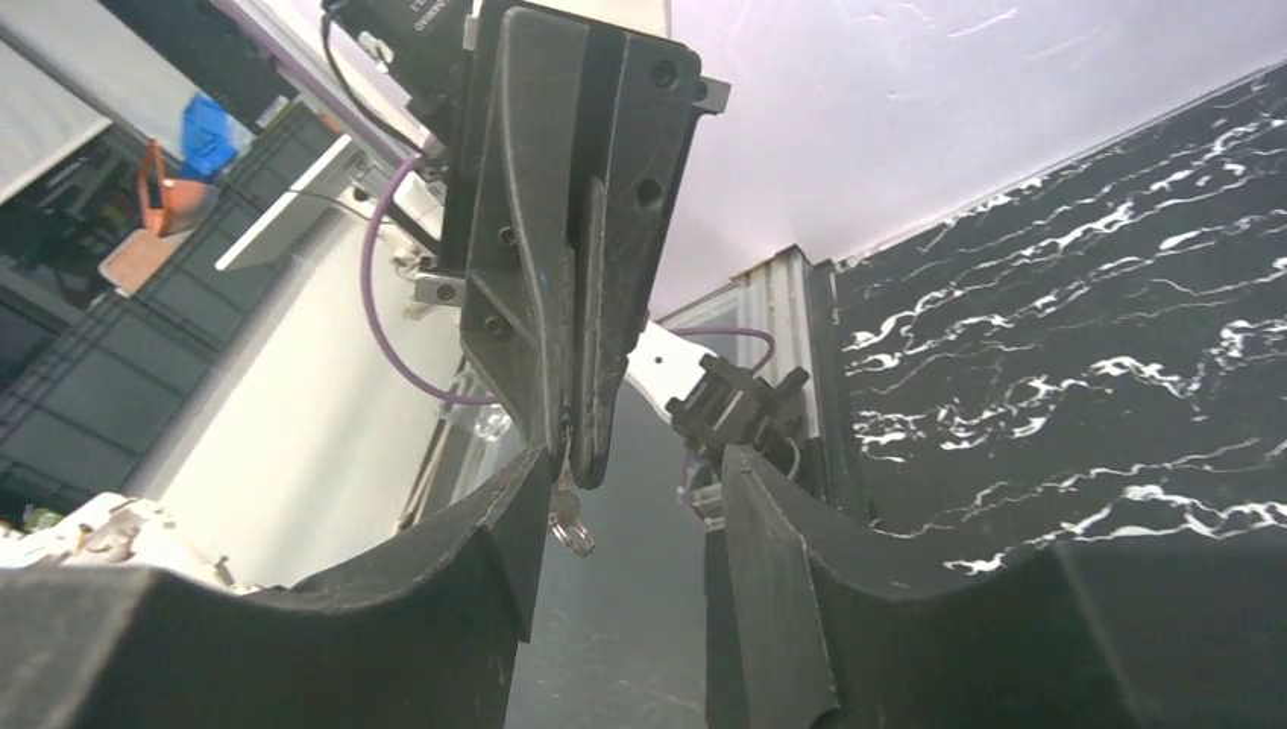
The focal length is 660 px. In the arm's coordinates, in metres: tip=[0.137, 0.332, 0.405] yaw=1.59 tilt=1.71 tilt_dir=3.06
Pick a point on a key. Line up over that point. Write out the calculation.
Key: pixel (569, 523)
Spot straight below the gripper: below the image
Gap right in the image: about -0.029 m
Gap up in the image: about 0.005 m
Image right, in the arm's axes = (cos(yaw), sin(yaw)) = (cos(1.59), sin(1.59)) = (-0.019, 1.000)
Image up, in the arm's axes = (-sin(yaw), cos(yaw)) = (-1.000, -0.019)
Move = gap right * image right + gap up * image up = -0.029 * (-0.019, 1.000) + 0.005 * (-1.000, -0.019) = (-0.004, -0.029) m
New position = tip + move = (0.137, 0.332) + (-0.004, -0.029) = (0.133, 0.303) m
Distance to move = sqrt((-0.004)^2 + (-0.029)^2) = 0.029 m
Lined up before moving (within 0.02 m)? 0.029 >= 0.02, so no
